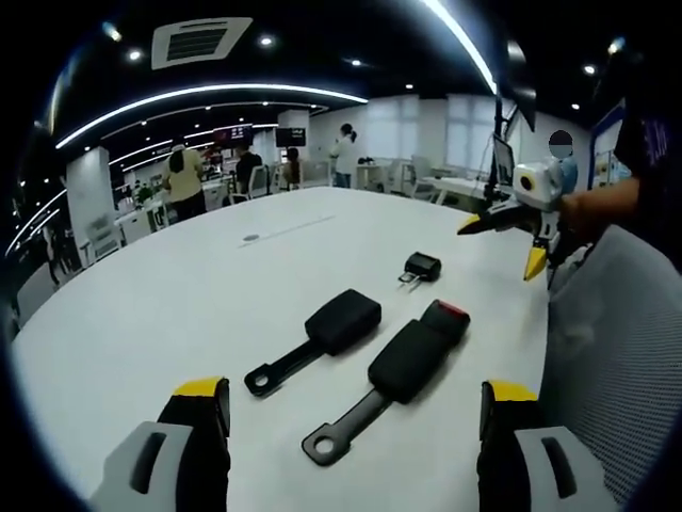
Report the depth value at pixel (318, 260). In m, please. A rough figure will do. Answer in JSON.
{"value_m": 0.40}

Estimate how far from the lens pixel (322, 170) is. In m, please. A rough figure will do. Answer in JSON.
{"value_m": 4.35}

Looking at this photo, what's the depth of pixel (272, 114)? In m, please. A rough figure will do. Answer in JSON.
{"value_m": 5.29}

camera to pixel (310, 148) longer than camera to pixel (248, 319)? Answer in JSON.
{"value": true}

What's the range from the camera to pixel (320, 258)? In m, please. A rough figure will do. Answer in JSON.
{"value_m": 0.40}

